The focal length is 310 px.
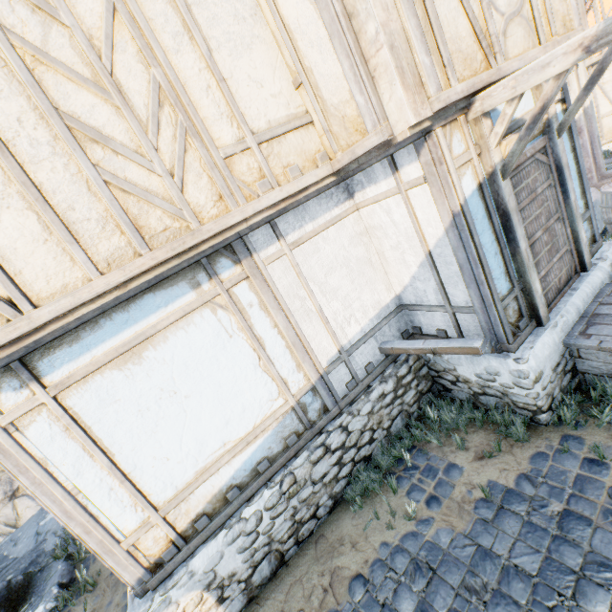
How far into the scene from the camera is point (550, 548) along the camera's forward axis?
292 cm

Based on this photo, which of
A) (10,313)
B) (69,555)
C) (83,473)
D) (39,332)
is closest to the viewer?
(10,313)

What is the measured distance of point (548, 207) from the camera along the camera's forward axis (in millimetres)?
4191

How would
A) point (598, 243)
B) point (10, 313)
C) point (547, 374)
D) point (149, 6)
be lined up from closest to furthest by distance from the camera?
1. point (10, 313)
2. point (149, 6)
3. point (547, 374)
4. point (598, 243)

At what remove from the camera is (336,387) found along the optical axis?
4566mm

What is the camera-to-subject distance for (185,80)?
2.92 m

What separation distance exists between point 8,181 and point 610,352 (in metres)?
6.23

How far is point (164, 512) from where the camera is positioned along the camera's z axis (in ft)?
11.4

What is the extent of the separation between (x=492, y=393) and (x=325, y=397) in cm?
236

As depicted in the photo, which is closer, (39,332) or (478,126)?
(39,332)

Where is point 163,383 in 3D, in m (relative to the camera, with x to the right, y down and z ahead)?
(-1.60, 0.88, 3.45)

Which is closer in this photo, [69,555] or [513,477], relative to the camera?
[513,477]

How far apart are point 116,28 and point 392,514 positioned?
5.83 metres

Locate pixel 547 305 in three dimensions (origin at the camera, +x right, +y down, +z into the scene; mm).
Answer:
(3363, -7, 4262)

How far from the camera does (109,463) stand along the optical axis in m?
3.19

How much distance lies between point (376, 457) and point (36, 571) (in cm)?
720

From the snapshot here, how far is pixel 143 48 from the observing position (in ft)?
8.91

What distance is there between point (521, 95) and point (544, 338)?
2.82m

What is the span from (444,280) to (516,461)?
7.84 ft

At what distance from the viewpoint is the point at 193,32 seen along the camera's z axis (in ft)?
9.53

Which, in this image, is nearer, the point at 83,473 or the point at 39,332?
the point at 39,332

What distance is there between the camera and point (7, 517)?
2081 cm

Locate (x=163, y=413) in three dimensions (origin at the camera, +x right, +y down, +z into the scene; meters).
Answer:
(-1.61, 1.22, 3.46)
